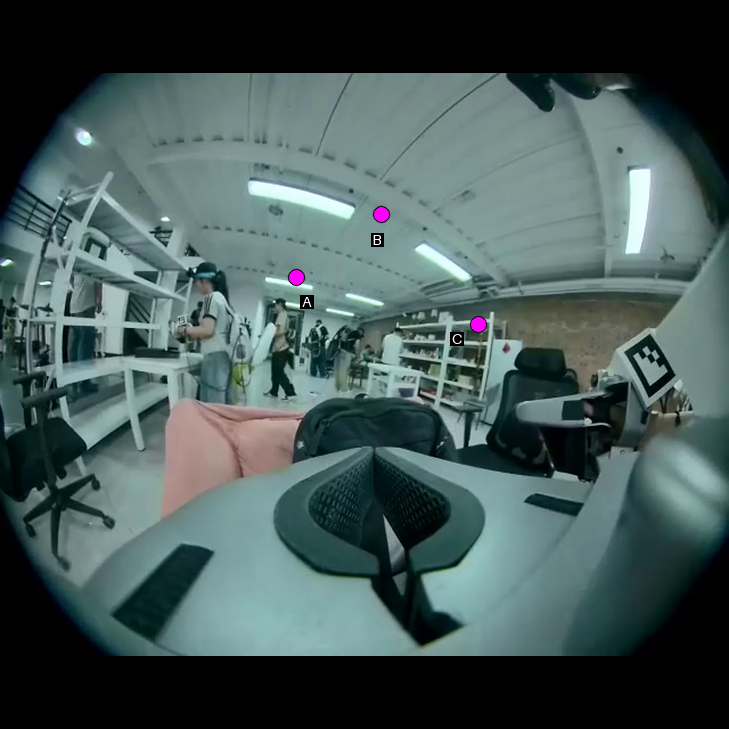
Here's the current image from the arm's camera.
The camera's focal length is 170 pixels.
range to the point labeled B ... 1.90 meters
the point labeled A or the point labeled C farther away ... the point labeled A
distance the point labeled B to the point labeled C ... 2.49 meters
